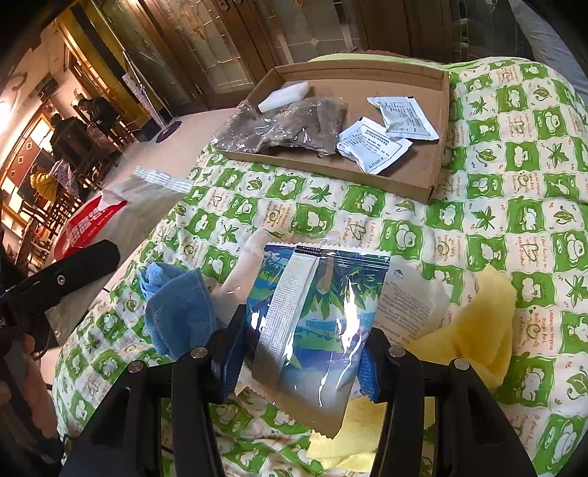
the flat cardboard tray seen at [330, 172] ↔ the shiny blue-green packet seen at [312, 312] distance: 7.2 in
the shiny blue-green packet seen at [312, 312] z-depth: 3.9 in
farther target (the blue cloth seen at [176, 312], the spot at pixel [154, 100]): the spot at pixel [154, 100]
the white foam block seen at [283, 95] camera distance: 11.4 in
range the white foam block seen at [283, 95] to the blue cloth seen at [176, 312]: 12.8 in
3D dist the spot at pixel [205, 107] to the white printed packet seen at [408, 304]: 87.1 in
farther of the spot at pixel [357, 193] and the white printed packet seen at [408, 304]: the spot at pixel [357, 193]
